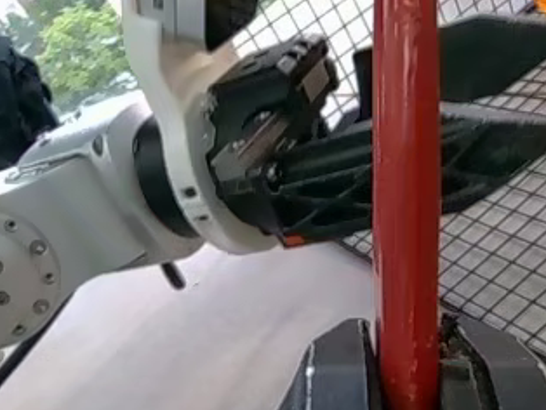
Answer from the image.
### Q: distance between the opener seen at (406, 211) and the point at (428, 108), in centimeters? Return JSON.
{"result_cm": 1.2}

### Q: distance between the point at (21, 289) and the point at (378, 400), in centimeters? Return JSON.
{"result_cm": 21.0}

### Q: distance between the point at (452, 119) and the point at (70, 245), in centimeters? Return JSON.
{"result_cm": 14.8}

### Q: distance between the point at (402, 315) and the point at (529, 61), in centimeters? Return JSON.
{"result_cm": 17.9}

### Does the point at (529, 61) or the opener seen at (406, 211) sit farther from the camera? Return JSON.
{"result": "point at (529, 61)"}

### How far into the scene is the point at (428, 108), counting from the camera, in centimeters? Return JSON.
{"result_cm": 7.6}

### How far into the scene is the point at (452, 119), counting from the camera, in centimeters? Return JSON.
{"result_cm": 18.6}

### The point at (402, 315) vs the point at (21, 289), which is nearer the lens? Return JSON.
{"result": "point at (402, 315)"}

